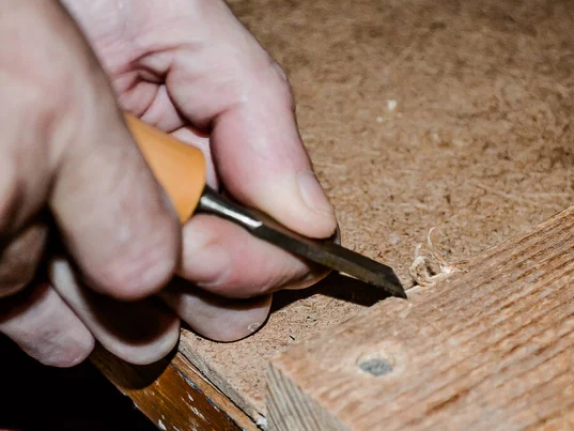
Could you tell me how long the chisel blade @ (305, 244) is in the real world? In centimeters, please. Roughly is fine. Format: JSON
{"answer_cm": 6}
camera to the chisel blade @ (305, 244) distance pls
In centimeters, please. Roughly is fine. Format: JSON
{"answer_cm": 33}
